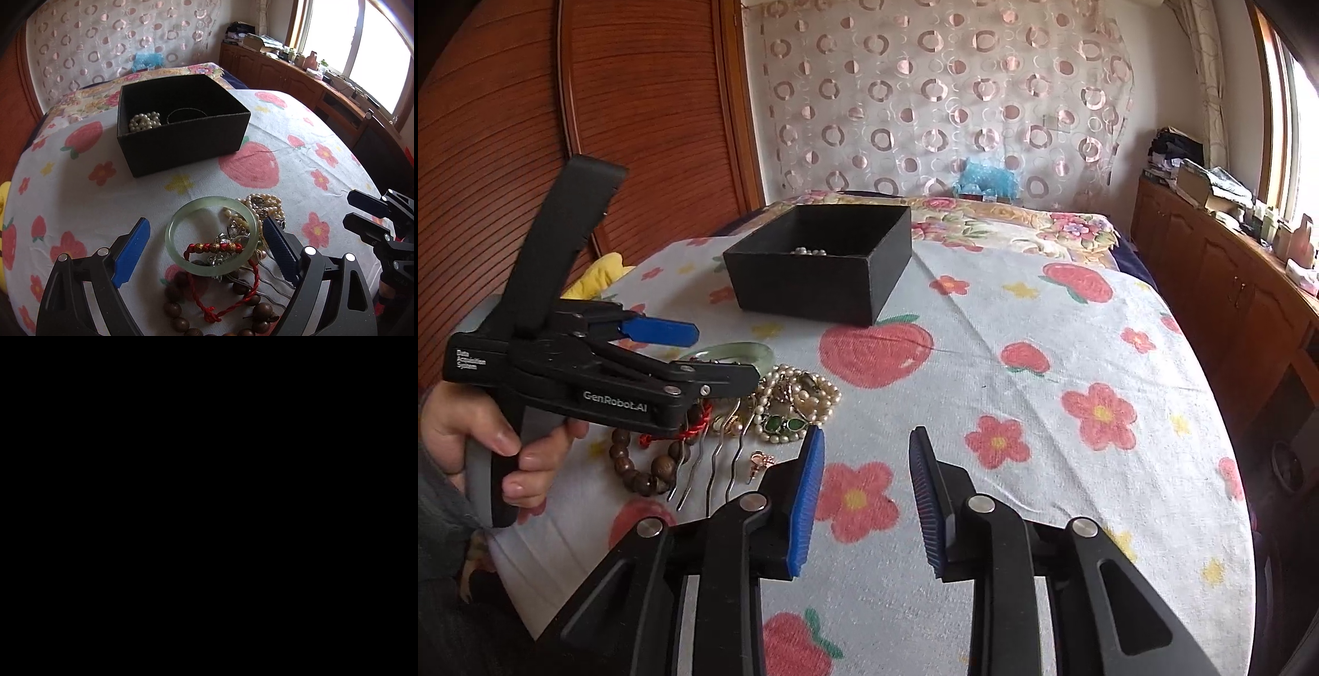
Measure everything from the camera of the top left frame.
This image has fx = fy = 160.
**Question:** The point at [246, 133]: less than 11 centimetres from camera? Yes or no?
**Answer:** No.

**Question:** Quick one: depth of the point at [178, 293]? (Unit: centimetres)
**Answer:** 9.1 centimetres.

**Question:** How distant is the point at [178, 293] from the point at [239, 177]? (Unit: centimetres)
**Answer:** 12.9 centimetres.

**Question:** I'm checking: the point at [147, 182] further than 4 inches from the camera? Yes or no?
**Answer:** Yes.

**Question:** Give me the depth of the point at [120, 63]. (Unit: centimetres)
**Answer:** 131.4 centimetres.

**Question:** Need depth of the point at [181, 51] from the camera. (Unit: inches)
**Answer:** 59.7 inches.

